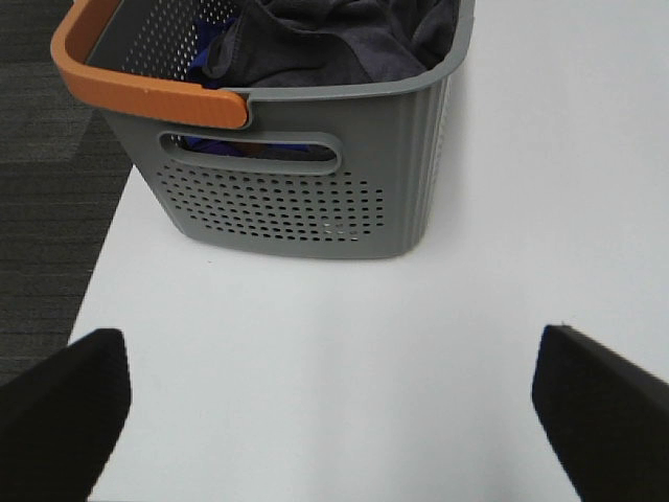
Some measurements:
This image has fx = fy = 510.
Depth comparison between pixel (131,428) and pixel (347,119): which is farther?
=> pixel (131,428)
Say which is more distant from the camera: pixel (54,282) or pixel (22,438).
=> pixel (54,282)
depth of pixel (576,404)
I need it in centimeters.
=> 10.5
How far from the camera would you say pixel (535,482) is (centimeters)?
=> 33.3
